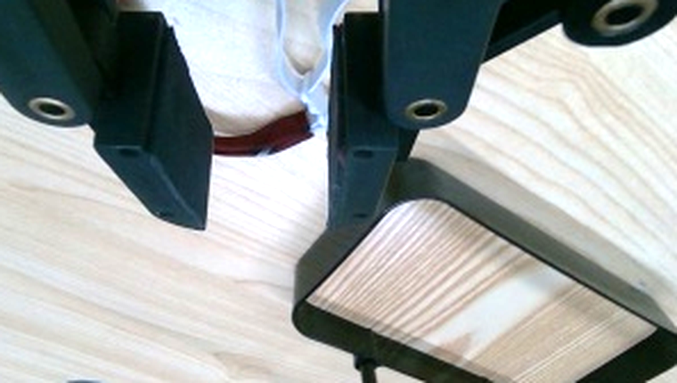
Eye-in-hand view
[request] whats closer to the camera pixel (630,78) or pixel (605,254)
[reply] Pixel (630,78).
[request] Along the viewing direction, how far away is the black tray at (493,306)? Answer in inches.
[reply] 10.5 inches.
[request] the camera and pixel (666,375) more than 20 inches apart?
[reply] No.
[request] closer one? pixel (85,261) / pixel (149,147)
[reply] Pixel (149,147).
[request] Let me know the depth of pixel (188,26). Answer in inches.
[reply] 7.0 inches.
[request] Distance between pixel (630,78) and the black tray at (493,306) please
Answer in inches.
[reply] 5.0 inches.
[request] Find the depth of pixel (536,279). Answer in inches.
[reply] 10.1 inches.
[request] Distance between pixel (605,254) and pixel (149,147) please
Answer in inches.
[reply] 10.0 inches.
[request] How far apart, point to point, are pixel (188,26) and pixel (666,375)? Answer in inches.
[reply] 14.1 inches.
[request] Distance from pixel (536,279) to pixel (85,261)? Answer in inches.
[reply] 9.0 inches.
